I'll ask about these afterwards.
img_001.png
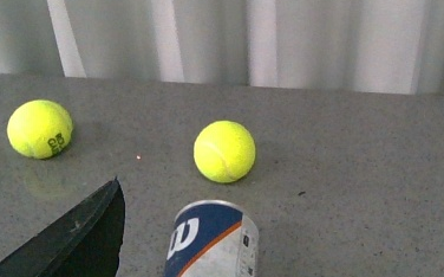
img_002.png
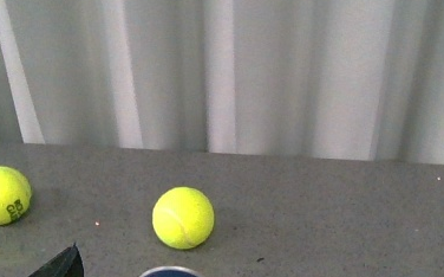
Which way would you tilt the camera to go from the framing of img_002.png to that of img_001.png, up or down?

down

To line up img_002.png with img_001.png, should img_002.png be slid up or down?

up

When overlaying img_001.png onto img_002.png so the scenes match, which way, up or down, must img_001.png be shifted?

down

